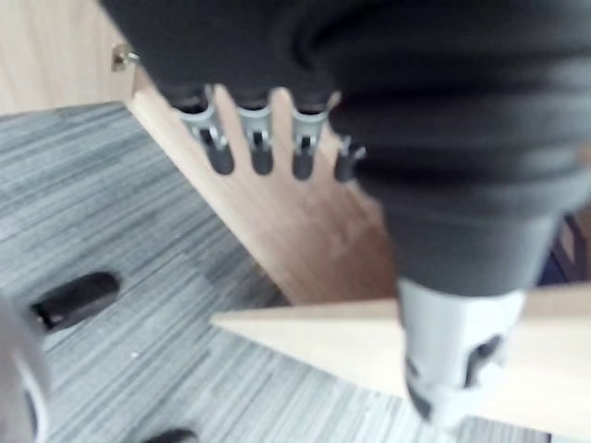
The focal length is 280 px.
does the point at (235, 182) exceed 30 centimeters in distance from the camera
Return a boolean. true
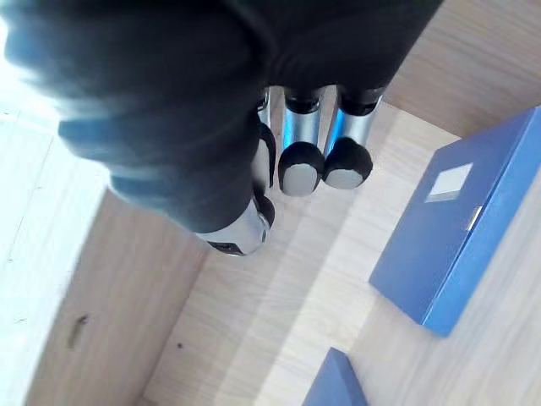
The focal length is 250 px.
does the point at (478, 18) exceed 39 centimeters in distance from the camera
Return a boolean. false
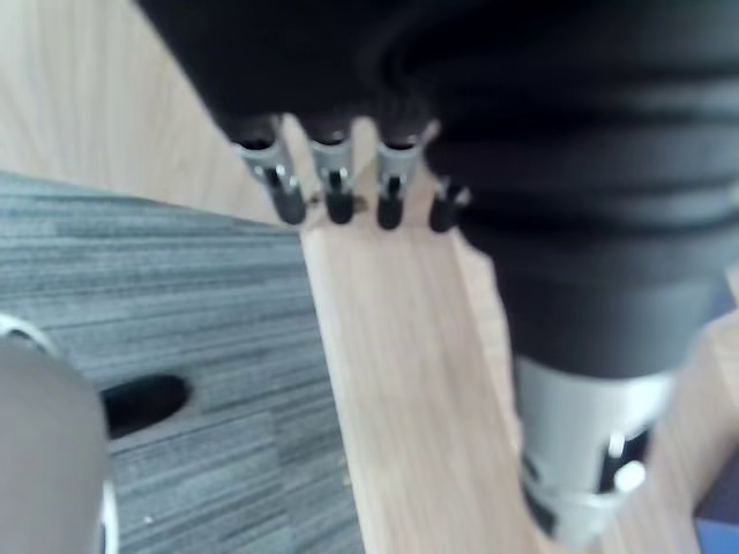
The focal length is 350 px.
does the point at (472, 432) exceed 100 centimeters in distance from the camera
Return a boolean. false
